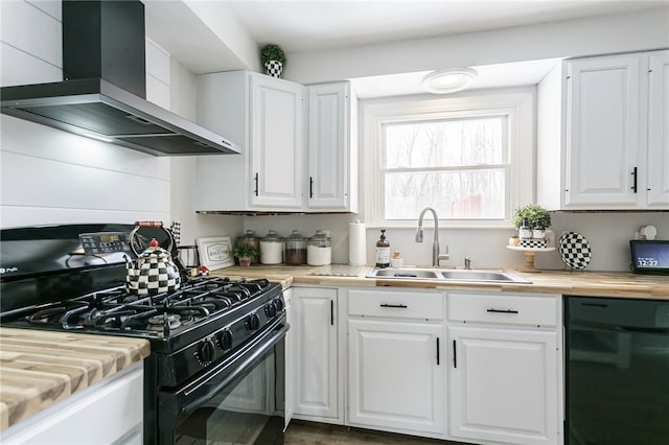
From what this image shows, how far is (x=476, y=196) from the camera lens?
98.7 inches

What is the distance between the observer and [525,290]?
5.56 feet

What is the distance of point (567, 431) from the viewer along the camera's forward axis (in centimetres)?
167

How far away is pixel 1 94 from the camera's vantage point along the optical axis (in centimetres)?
100

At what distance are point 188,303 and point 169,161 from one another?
104 centimetres

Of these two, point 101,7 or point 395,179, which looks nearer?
point 101,7

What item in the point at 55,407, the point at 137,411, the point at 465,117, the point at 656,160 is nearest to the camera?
the point at 55,407

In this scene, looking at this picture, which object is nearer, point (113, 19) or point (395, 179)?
point (113, 19)

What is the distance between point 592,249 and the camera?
7.40 feet

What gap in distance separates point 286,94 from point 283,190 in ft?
2.15

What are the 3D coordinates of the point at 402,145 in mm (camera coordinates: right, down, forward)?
(541, -608, 2637)

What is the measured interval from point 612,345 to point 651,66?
62.2 inches

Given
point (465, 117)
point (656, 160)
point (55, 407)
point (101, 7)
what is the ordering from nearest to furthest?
1. point (55, 407)
2. point (101, 7)
3. point (656, 160)
4. point (465, 117)

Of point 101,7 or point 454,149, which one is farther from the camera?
point 454,149

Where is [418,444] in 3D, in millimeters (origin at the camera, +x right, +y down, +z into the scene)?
(475, 1253, 1881)

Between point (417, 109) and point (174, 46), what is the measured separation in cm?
168

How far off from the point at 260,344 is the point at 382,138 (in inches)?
74.2

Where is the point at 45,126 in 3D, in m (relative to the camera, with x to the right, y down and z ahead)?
(-1.07, -0.35, 1.23)

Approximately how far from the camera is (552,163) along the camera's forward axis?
6.98 ft

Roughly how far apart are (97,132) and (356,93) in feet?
5.66

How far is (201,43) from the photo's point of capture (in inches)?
71.7

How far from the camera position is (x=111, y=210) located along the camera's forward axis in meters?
1.51

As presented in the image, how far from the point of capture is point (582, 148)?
6.50 feet
